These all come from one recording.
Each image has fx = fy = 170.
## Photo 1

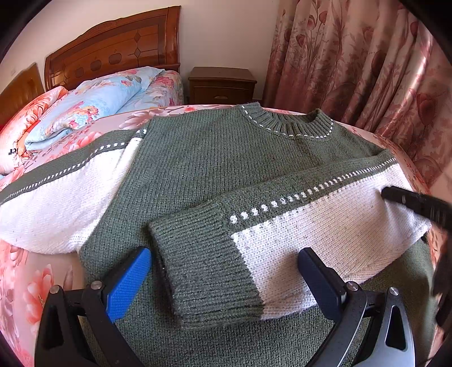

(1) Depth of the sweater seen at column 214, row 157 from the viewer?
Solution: 160 mm
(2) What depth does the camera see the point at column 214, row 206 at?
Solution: 121 mm
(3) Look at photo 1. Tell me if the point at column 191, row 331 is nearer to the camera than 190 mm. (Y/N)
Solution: Y
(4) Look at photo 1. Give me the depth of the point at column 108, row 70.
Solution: 888 mm
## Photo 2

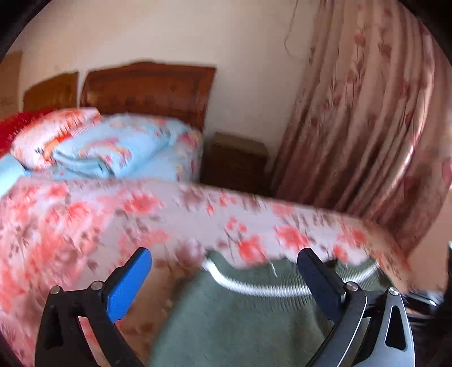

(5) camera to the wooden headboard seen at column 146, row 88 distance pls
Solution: 1228 mm
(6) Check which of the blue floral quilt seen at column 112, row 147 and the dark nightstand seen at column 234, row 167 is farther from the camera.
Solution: The dark nightstand
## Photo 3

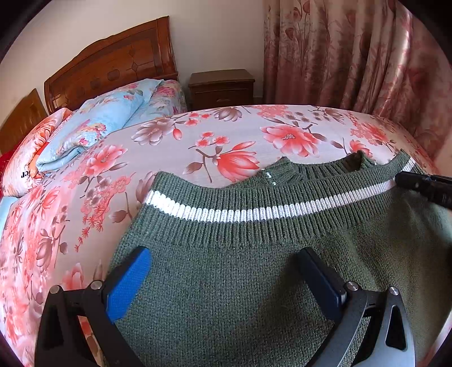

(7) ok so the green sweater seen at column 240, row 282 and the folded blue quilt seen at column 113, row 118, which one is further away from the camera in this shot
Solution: The folded blue quilt
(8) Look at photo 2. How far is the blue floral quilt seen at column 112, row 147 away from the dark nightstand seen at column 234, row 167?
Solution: 952 mm
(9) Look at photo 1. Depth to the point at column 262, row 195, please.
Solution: 130 mm
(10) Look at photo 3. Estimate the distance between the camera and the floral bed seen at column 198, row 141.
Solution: 225 mm
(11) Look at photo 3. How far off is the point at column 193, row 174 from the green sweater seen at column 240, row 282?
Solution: 123 mm
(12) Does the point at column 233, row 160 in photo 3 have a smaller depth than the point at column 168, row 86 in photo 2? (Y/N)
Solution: Y
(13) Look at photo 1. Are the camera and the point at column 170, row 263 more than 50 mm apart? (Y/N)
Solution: Y
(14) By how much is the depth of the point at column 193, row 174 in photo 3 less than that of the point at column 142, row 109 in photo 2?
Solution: 1119 mm
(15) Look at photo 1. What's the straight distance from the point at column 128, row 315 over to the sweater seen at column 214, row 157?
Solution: 147 mm
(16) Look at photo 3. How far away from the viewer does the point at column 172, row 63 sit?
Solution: 1042 mm
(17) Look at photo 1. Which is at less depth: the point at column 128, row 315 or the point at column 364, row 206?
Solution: The point at column 128, row 315
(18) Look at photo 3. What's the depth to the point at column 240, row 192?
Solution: 153 mm
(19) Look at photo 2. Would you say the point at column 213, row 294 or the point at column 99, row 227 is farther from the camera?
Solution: The point at column 99, row 227
